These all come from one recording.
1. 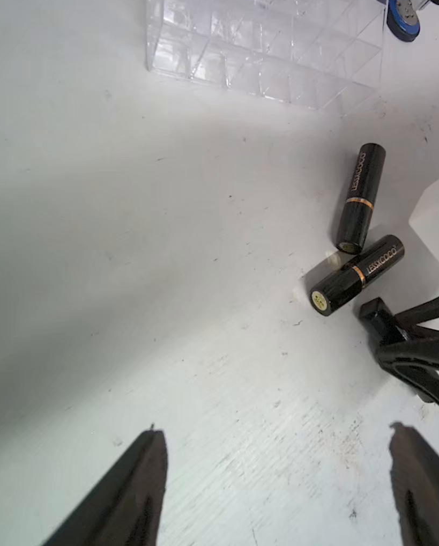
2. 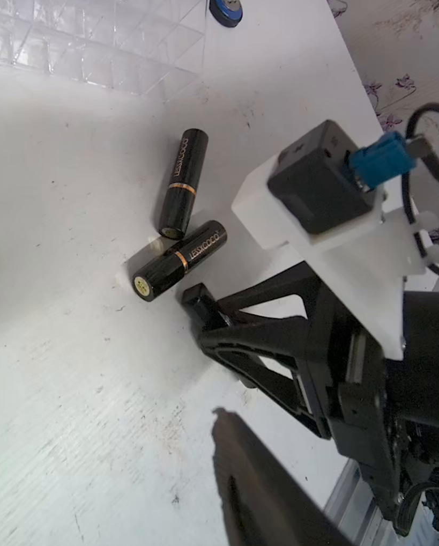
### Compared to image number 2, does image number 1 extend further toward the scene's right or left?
Left.

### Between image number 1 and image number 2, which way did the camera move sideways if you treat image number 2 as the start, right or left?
Left.

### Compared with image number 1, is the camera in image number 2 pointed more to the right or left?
Right.

